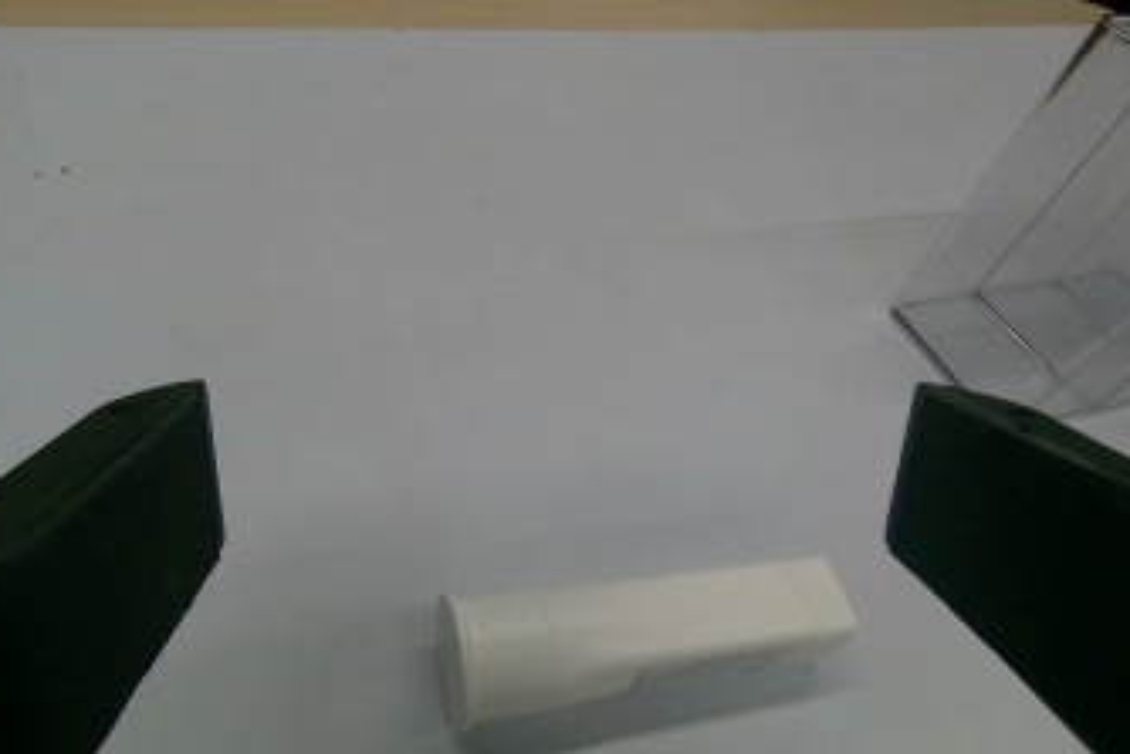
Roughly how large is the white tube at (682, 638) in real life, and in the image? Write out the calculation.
Real span ~ 9.1 cm
Opposite edges: (440, 664), (854, 621)
Span in pixels = sqrt((854 - 440)**2 + (664 - 621)**2) = 416 px
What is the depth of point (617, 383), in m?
0.223
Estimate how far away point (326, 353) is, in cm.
21.4
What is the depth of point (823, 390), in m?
0.235
